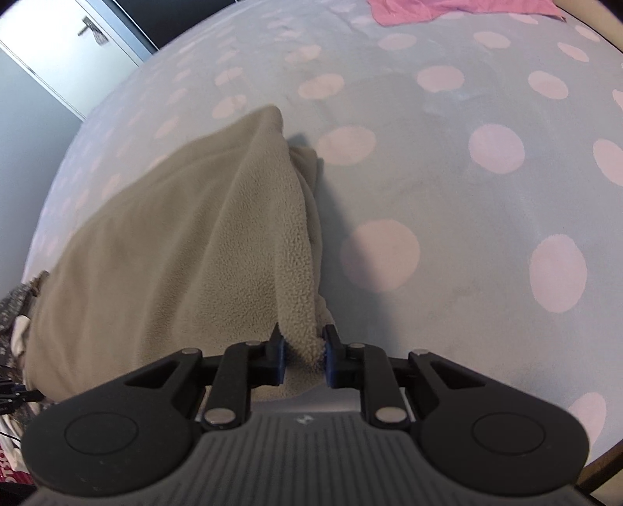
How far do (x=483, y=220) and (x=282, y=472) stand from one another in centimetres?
26.4

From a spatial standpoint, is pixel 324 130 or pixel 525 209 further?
pixel 324 130

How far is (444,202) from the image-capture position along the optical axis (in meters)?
0.252

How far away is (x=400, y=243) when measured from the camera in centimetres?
25.4

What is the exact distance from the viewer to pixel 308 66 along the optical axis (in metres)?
0.426

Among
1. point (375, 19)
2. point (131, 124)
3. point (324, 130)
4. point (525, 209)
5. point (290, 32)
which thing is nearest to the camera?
point (525, 209)

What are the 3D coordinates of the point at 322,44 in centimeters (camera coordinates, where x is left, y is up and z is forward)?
(-2.6, 42.1, 44.9)

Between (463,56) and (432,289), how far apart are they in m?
0.379

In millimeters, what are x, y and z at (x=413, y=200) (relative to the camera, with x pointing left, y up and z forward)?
(-102, 60, 265)

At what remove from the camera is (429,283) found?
232mm

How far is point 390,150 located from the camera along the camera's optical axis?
0.297 metres

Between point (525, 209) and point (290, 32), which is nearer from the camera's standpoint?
point (525, 209)

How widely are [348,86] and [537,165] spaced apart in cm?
28.0

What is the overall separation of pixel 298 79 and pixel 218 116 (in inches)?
6.18

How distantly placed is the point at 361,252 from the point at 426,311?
81 mm

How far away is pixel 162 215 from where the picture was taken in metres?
0.309

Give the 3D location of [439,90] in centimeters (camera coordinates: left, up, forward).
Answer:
(-17.3, 22.7, 30.7)

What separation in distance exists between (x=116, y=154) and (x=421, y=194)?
29.10 inches

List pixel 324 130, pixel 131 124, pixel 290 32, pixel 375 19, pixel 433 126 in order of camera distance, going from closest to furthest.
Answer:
pixel 433 126, pixel 324 130, pixel 375 19, pixel 290 32, pixel 131 124

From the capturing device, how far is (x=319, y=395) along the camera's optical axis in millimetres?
196

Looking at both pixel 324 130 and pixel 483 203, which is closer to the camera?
pixel 483 203

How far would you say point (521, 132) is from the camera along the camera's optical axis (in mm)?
244

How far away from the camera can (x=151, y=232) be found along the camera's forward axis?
0.311 meters
